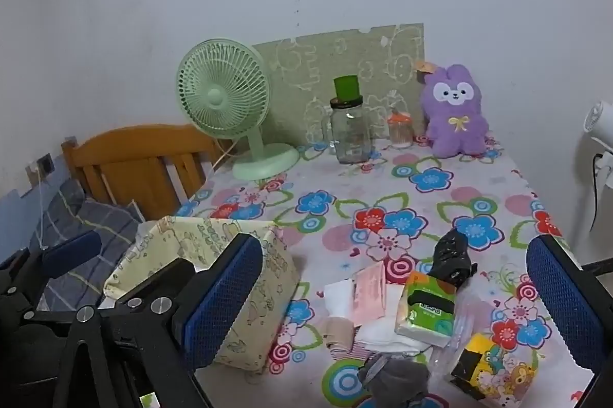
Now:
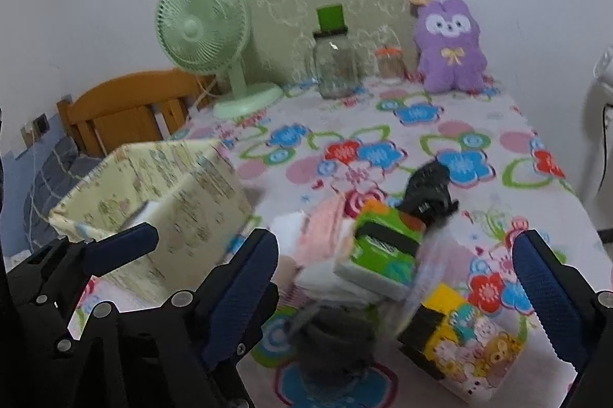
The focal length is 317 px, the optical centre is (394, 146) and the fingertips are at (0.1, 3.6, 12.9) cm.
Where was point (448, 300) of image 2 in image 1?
[482, 343]
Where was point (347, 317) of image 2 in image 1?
[409, 363]
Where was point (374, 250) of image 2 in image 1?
[425, 313]
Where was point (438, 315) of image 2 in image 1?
[478, 355]
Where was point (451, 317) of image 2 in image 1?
[486, 356]
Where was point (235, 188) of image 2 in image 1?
[288, 261]
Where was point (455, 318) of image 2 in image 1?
[489, 356]
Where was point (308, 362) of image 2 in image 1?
[382, 399]
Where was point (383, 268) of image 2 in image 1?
[433, 325]
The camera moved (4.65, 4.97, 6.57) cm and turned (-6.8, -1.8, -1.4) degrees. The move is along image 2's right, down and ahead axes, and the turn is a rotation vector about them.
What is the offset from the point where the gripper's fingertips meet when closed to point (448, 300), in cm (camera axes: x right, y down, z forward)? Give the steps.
In image 1: (482, 343)
Lens distortion: too large to triangulate
Estimated depth ≈ 17.8 cm
Right of the camera ≈ 3.3 cm
Down from the camera ≈ 9.6 cm
From the fingertips = (right, down, depth) − fingertips = (3.3, 9.6, 17.8) − (0.1, 3.6, 12.9) = (3.2, 6.0, 4.9) cm
Between the fingers? no
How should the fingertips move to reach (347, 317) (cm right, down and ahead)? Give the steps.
In image 1: (409, 363)
Lens distortion: too large to triangulate
Estimated depth ≈ 18.1 cm
Right of the camera ≈ -3.0 cm
Down from the camera ≈ 11.0 cm
From the fingertips = (right, down, depth) − fingertips = (-3.0, 11.0, 18.1) − (0.1, 3.6, 12.9) = (-3.1, 7.4, 5.2) cm
Between the fingers? no
